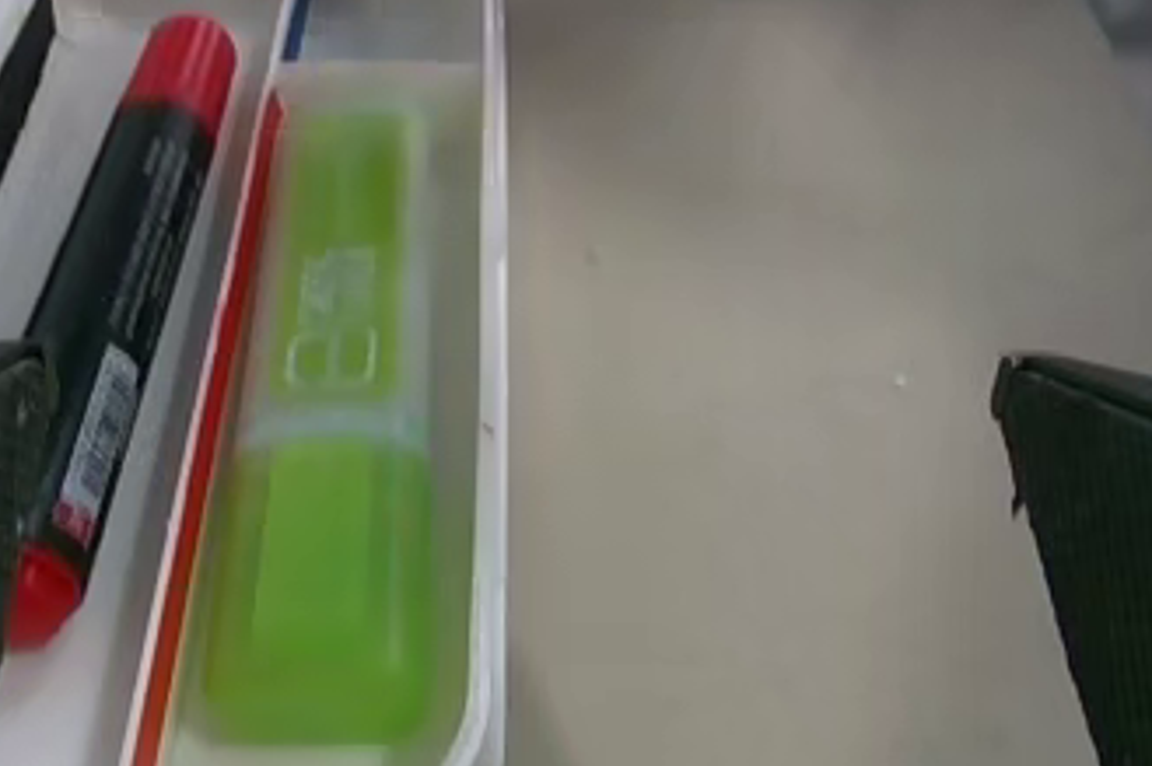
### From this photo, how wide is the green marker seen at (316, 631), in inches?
For the green marker seen at (316, 631), the width is 1 in.

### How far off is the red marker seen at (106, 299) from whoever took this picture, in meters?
The camera sees the red marker seen at (106, 299) at a depth of 0.19 m.

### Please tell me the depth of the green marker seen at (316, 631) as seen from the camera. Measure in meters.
The green marker seen at (316, 631) has a depth from the camera of 0.16 m.

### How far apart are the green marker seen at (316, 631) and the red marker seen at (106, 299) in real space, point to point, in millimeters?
Taking depth into account, the green marker seen at (316, 631) and the red marker seen at (106, 299) are 59 mm apart.

